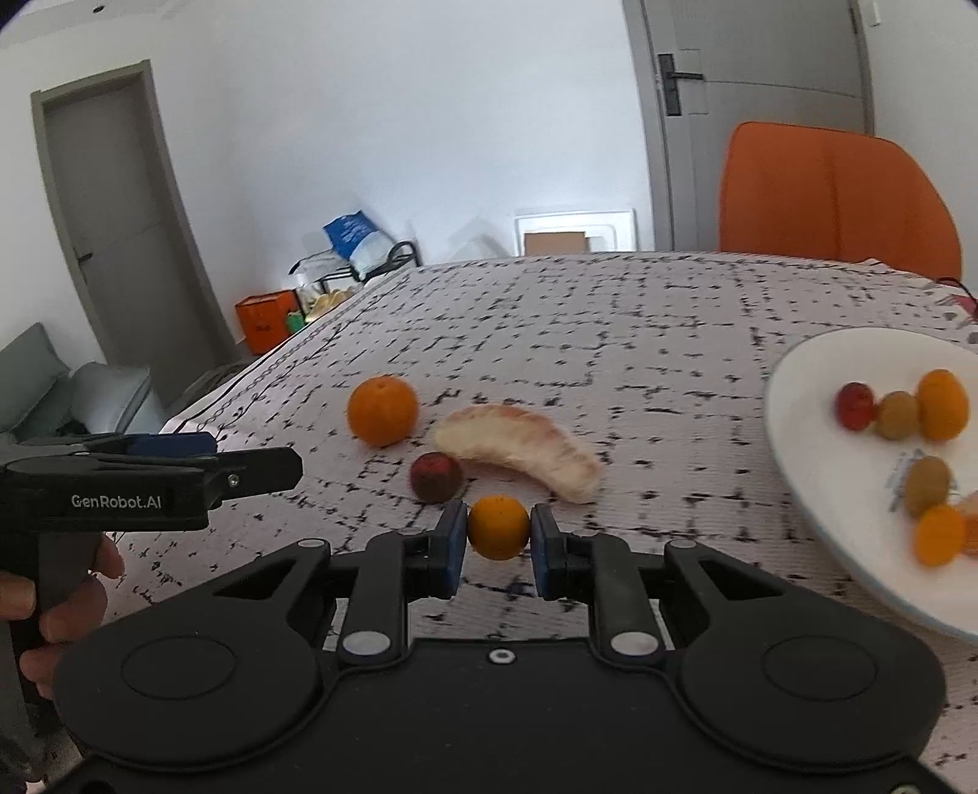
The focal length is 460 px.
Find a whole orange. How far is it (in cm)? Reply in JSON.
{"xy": [382, 409], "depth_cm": 24.9}
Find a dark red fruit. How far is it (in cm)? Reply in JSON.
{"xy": [436, 475], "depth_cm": 21.1}
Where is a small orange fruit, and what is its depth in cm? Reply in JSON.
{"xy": [497, 519], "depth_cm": 12.6}
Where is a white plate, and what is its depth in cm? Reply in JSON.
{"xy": [843, 478], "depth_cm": 16.6}
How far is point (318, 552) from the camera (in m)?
0.082
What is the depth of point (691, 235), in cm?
148.9
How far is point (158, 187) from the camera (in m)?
1.785
